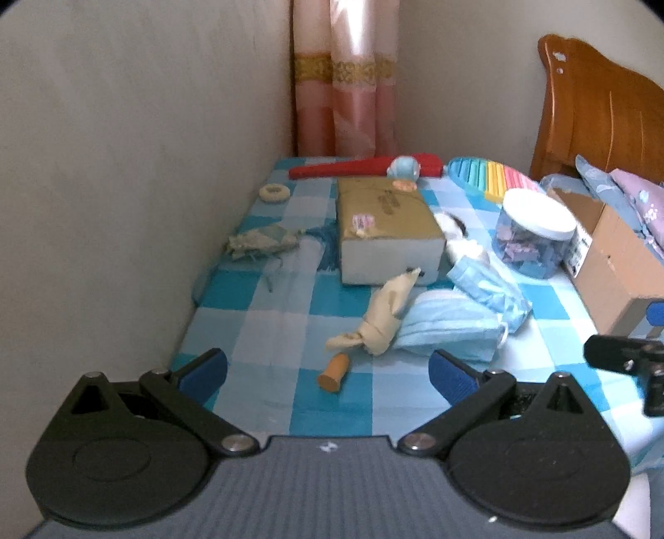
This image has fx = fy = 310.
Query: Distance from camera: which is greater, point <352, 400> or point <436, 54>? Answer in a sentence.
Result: Checking point <352, 400> against point <436, 54>, the farther from the camera turns out to be point <436, 54>.
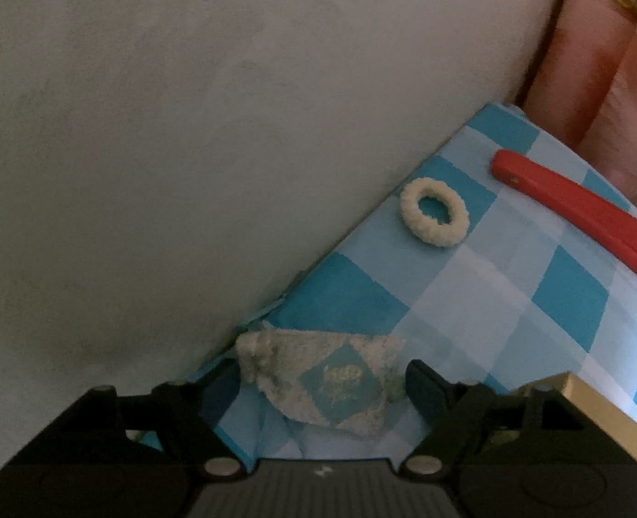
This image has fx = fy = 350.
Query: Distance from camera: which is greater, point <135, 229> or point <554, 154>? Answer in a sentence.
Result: Checking point <135, 229> against point <554, 154>, the farther from the camera turns out to be point <554, 154>.
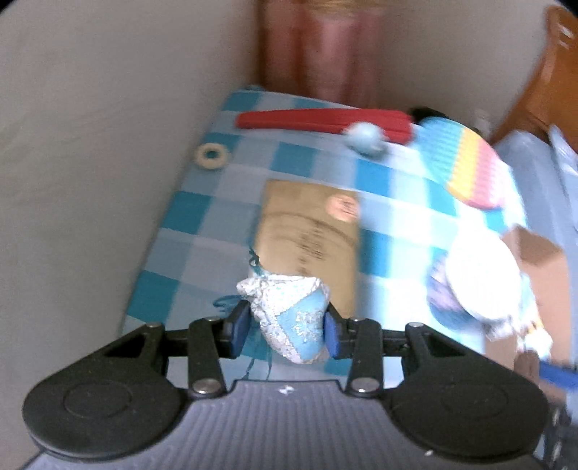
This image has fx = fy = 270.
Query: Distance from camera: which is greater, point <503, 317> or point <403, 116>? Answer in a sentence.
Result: Checking point <503, 317> against point <403, 116>, the farther from the camera turns out to be point <403, 116>.
